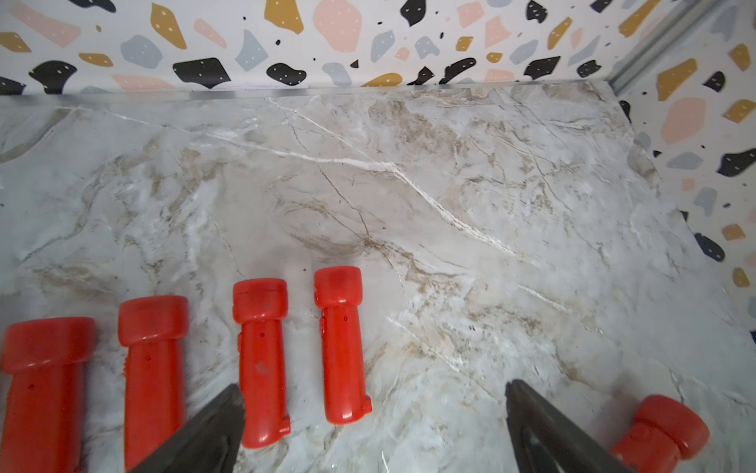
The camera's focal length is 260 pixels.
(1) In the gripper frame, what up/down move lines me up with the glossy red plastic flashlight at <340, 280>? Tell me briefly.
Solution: Move the gripper 4.3 cm down.
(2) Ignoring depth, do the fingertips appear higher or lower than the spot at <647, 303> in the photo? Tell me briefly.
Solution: The fingertips are lower in the photo.
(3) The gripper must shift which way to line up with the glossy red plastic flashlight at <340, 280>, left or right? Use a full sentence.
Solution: To grasp the glossy red plastic flashlight at <340, 280>, the jaws have to slide left.
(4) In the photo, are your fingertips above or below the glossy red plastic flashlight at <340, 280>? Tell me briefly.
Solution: In the photo, the fingertips are below the glossy red plastic flashlight at <340, 280>.
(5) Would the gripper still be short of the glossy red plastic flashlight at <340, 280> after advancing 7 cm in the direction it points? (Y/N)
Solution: Y
